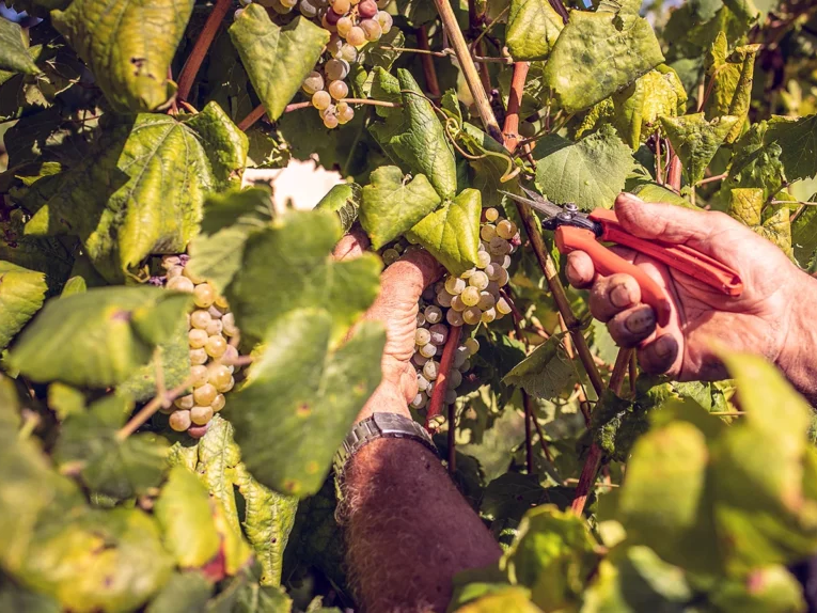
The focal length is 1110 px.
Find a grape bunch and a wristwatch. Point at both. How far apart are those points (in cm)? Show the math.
Grape bunch: at (462, 304), depth ≈ 79.2 cm
Wristwatch: at (385, 431), depth ≈ 74.3 cm
Difference across the image ≈ 9.8 cm
Depth difference = 79.2 − 74.3 = 4.9 cm
Total distance = √(difference across the image² + depth difference²) = √(9.8² + 4.9²) = 11.0 cm
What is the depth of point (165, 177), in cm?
66.5
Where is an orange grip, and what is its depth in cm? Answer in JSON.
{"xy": [614, 267], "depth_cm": 72.5}
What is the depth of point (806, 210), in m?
0.953
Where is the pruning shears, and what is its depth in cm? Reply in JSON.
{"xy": [613, 264], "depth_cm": 72.5}
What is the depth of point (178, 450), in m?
0.721
